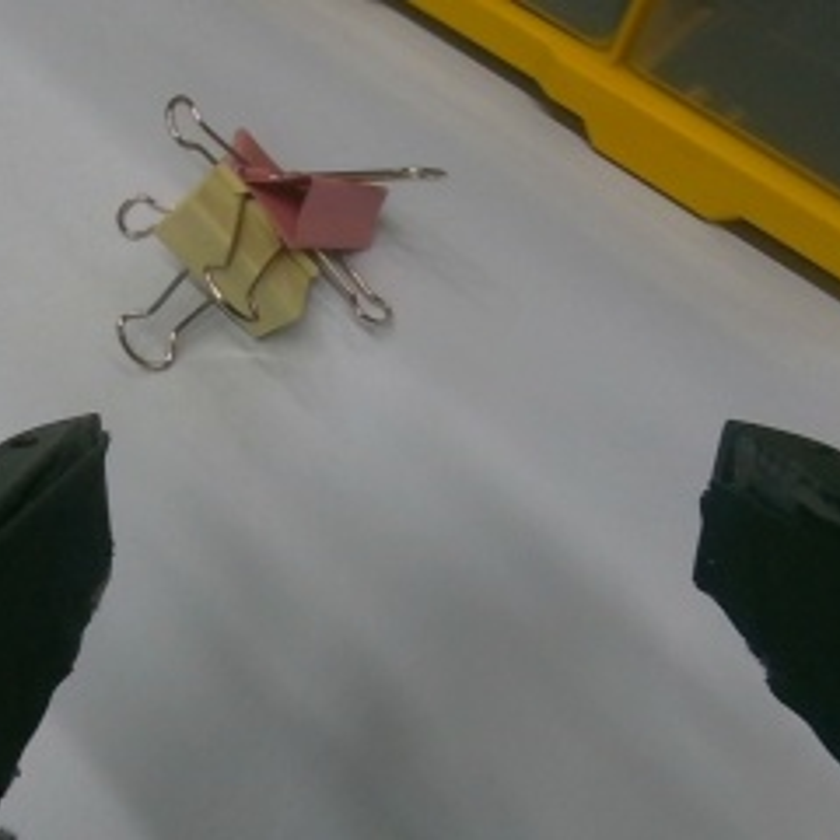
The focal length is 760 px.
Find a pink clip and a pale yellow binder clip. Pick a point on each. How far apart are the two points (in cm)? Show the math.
Pink clip: at (320, 208), depth ≈ 21.0 cm
Pale yellow binder clip: at (264, 225), depth ≈ 21.0 cm
Offset across the image ≈ 1.6 cm
Depth offset = 21.0 − 21.0 = 0.0 cm
Total distance = √(offset across the image² + depth offset²) = √(1.6² + 0.0²) = 1.6 cm
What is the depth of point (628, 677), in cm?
17.8
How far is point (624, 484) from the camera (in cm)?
20.5
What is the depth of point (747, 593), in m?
0.084
